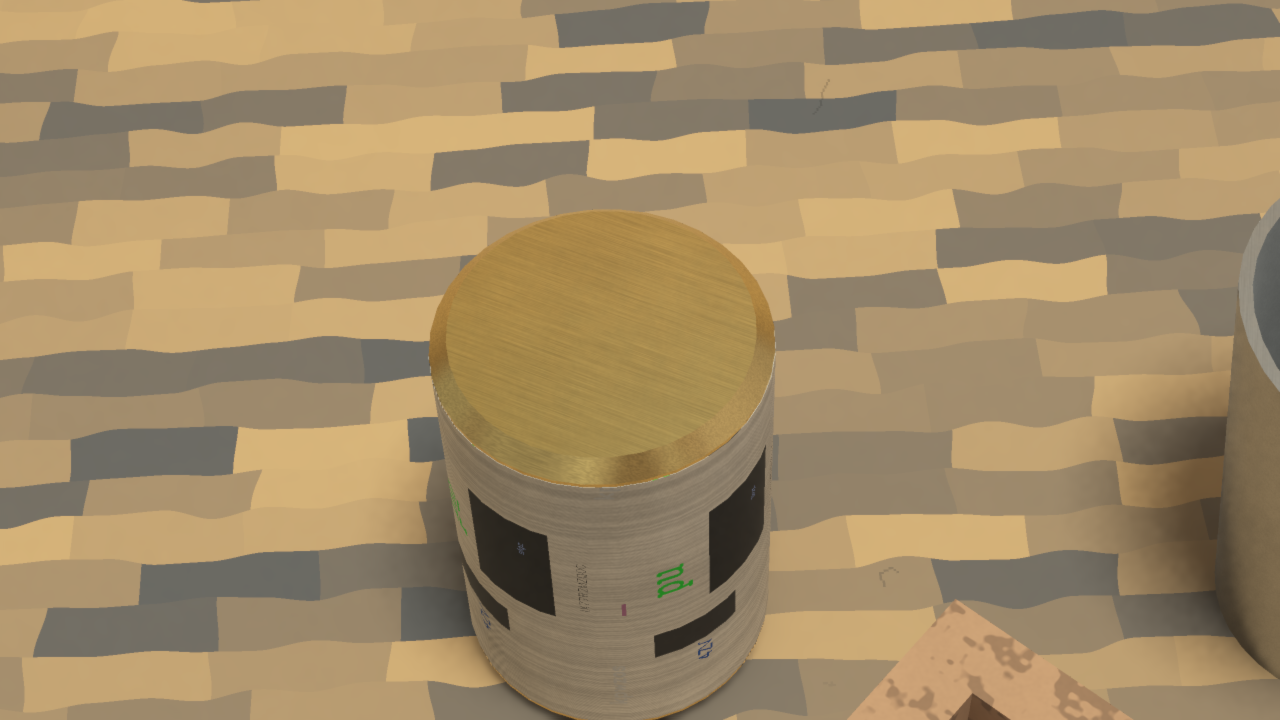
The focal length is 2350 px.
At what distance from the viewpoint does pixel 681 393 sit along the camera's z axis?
0.487 meters

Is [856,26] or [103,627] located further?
[856,26]

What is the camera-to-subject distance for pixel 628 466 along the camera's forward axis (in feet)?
1.569

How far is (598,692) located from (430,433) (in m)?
0.102

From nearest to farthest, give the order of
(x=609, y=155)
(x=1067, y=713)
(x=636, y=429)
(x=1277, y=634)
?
1. (x=1067, y=713)
2. (x=636, y=429)
3. (x=1277, y=634)
4. (x=609, y=155)

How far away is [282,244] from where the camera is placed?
65.8 cm

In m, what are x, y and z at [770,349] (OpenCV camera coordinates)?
(0.028, -0.002, 0.497)

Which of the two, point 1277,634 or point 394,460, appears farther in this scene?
point 394,460

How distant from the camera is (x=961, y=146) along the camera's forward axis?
2.208ft

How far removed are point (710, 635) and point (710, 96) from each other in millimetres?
203

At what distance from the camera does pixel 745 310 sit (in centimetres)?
49.9

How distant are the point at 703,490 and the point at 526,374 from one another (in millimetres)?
44

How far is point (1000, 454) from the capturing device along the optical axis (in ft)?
1.996

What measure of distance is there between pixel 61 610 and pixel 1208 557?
0.943 feet

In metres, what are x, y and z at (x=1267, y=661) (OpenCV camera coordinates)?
(0.151, 0.073, 0.565)

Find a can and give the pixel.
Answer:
(609, 459)

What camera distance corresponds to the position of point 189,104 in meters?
0.691

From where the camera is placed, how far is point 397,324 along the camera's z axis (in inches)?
25.19
